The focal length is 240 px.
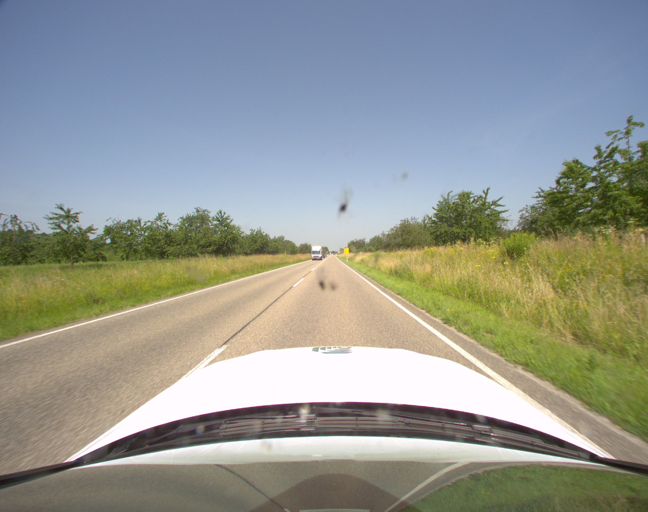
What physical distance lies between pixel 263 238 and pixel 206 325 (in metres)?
58.3

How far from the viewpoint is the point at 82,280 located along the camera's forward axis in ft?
31.6

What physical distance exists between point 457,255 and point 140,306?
13.1m

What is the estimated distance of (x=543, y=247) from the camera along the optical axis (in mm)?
7380

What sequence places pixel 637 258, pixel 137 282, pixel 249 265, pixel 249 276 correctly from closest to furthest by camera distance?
pixel 637 258 → pixel 137 282 → pixel 249 276 → pixel 249 265

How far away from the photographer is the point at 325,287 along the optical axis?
1118 centimetres

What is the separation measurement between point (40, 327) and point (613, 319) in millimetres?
11375

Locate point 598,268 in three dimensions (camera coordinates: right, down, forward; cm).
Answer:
(640, 31, 575)

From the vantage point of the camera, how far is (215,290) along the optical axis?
10780 millimetres

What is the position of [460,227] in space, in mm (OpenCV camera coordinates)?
(15088, -3031, 27814)

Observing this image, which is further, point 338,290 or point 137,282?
point 137,282

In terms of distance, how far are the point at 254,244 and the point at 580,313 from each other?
200 ft

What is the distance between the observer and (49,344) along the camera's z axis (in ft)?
14.1

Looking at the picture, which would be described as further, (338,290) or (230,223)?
(230,223)

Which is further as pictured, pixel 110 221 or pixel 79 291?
pixel 110 221

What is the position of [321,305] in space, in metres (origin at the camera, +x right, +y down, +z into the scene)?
(-0.22, 1.52, 7.39)

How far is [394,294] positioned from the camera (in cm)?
918

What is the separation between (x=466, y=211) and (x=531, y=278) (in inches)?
879

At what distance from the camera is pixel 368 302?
7.65m

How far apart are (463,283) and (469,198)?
75.4 ft

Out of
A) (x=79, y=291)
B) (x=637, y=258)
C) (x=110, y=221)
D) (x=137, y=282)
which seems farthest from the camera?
(x=110, y=221)

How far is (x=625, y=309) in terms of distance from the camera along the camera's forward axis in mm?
4097

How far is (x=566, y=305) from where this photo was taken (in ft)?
16.4
